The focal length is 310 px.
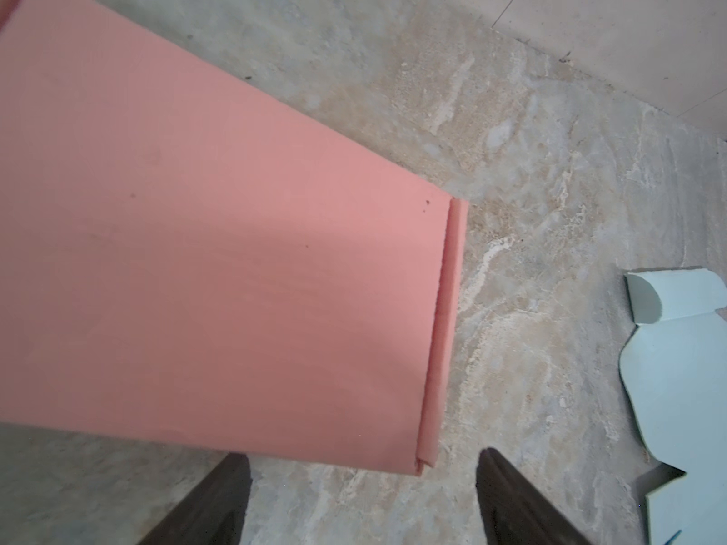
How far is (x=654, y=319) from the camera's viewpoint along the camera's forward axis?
0.222 m

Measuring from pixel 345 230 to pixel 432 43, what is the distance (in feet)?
0.544

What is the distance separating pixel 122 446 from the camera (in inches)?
4.01

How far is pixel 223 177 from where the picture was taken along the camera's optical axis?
0.360ft

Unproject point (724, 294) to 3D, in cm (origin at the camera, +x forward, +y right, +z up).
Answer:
(31.2, 37.1, -2.1)

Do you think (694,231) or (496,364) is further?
(694,231)

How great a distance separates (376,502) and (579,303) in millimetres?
190

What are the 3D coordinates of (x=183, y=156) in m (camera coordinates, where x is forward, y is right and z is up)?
(0.106, -0.061, 0.037)

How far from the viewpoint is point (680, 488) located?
0.222 metres

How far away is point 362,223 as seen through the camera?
0.410 feet

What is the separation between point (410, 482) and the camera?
141 millimetres

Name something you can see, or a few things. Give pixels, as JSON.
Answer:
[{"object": "pink box", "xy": [178, 236]}]

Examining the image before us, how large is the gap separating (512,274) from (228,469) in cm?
18.4

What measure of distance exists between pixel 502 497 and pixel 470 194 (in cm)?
16.2

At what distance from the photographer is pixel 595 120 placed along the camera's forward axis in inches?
11.09

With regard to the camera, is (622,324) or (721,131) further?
(721,131)

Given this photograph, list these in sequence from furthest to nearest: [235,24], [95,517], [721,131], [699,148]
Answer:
[721,131]
[699,148]
[235,24]
[95,517]

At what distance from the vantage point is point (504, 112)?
0.754 ft
